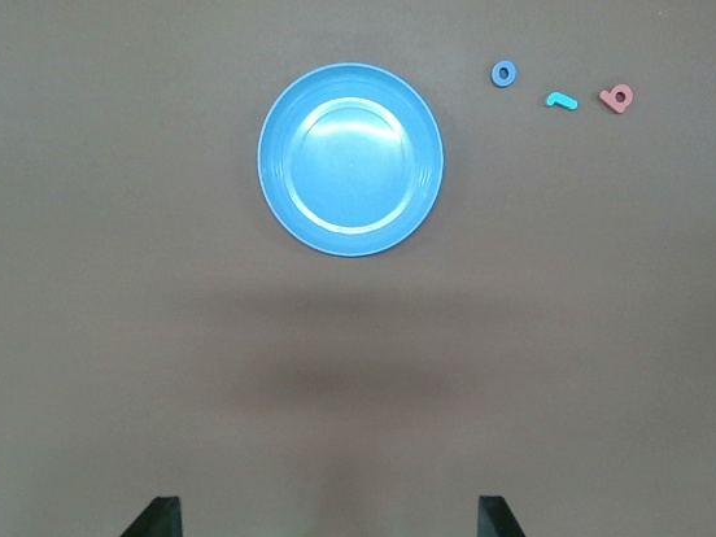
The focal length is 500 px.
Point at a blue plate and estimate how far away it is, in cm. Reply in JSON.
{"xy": [349, 143], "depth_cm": 54.5}
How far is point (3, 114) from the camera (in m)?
0.546
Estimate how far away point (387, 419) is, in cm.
64.3
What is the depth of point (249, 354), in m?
0.621
